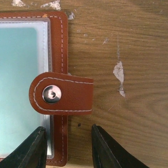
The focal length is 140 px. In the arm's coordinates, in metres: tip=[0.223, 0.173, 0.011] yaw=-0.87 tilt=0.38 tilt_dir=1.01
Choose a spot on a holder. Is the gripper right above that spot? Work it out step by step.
Holder: at (60, 43)
Going straight down, the gripper lands at: (69, 134)
Gap right in the image ≈ -0.005 m
Gap up in the image ≈ 0.061 m
Image right, in the arm's axes = (cos(yaw), sin(yaw)) = (cos(-0.87), sin(-0.87)) = (0.645, -0.764)
Image up, in the arm's axes = (-sin(yaw), cos(yaw)) = (0.764, 0.645)
Move = gap right × image right + gap up × image up = -0.005 × (0.645, -0.764) + 0.061 × (0.764, 0.645) = (0.043, 0.043) m
New position = tip + move = (0.223, 0.173) + (0.043, 0.043) = (0.266, 0.216) m
Distance to move = √(0.043² + 0.043²) = 0.061 m
Lined up (within 0.02 m)? 0.061 ≥ 0.02, so no
